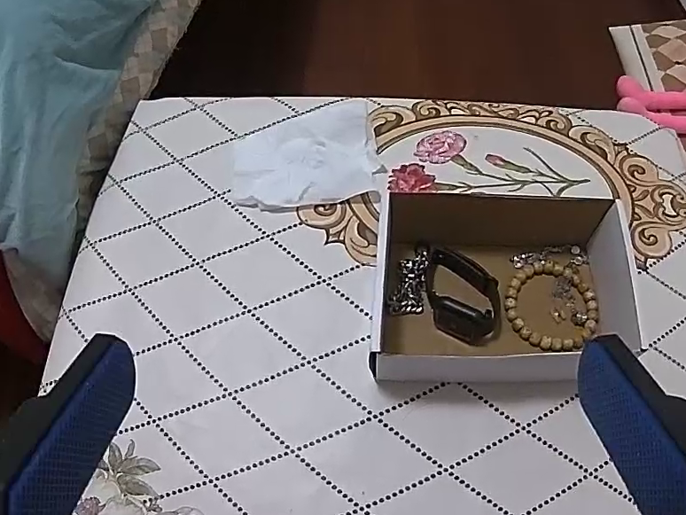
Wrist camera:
Which has more distance from the camera: the box seen at <489, 228> or the white tissue seen at <316, 156>?
Answer: the white tissue
What distance separates the box seen at <489, 228> from the white tissue seen at <316, 156>? [inches] Roughly is fine.
Answer: 6 inches
What's the biggest dimension of the white tissue seen at <316, 156>? [inches] Roughly is fine.
Answer: 5 inches
